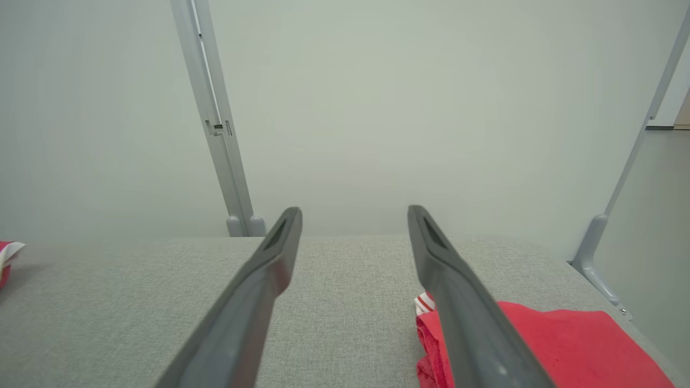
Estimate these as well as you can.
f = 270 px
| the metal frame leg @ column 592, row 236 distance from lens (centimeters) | 71.8 |
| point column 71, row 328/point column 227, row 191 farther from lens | point column 227, row 191 |
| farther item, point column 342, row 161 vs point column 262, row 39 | point column 342, row 161 |
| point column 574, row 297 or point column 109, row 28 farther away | point column 109, row 28 |
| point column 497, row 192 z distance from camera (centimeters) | 68.3 |
